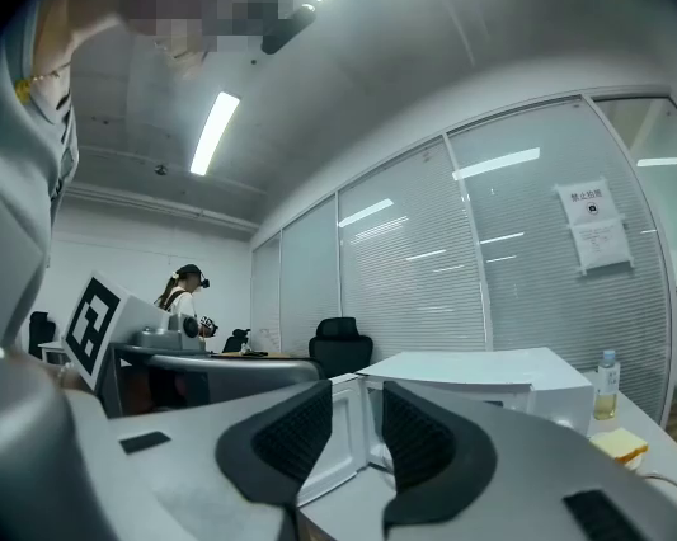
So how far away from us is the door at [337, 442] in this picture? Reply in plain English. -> The door at [337, 442] sits about 31.3 cm away.
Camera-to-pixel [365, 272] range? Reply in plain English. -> It's about 145.6 cm away.
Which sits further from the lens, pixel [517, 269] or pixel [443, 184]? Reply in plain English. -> Pixel [443, 184], I'd say.
